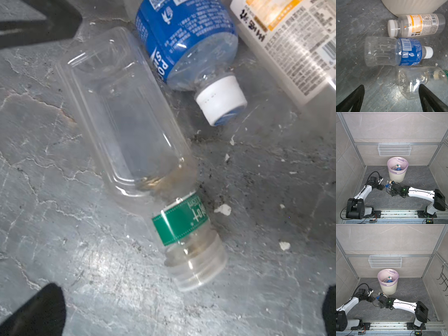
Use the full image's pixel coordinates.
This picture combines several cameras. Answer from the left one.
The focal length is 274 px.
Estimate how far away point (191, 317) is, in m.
0.206
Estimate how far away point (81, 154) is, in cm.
23.0
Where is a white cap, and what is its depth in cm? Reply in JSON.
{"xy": [222, 100], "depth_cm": 17.9}
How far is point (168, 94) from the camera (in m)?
0.230
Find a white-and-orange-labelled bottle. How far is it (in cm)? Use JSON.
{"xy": [295, 32], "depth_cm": 17.3}
